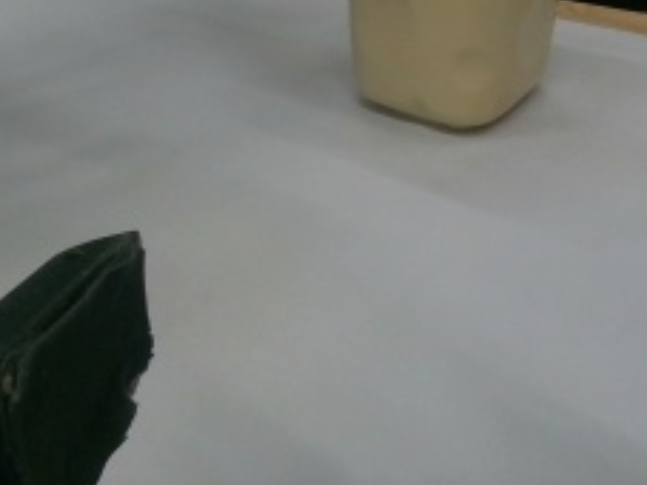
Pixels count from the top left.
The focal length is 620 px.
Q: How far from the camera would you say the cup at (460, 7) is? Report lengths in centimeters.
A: around 25.5 centimeters
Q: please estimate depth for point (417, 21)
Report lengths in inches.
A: around 10.7 inches
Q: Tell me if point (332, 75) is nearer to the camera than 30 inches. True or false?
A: true
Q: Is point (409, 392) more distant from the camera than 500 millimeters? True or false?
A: false
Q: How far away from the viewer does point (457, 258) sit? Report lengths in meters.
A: around 0.229 meters
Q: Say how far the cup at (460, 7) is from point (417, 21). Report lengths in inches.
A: around 0.9 inches
